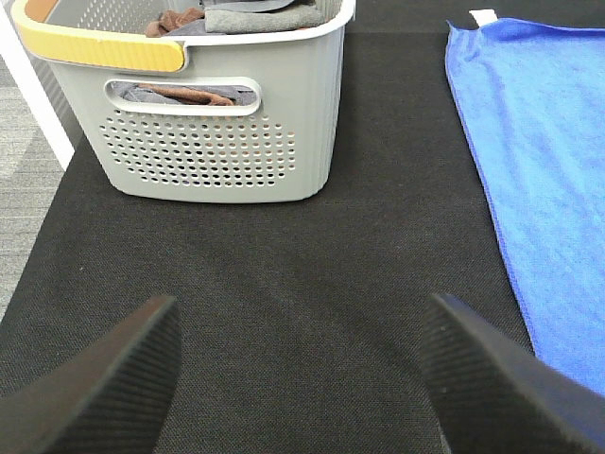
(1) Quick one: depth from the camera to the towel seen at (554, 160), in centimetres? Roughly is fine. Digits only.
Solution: 50
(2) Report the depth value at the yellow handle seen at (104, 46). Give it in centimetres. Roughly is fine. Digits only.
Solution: 33
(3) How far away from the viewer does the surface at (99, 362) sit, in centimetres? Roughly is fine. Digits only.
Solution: 8
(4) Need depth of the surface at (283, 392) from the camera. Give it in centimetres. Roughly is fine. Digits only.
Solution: 35
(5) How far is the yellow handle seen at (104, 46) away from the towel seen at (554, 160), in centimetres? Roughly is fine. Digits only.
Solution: 45
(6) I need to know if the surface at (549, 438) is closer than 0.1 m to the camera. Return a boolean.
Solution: true
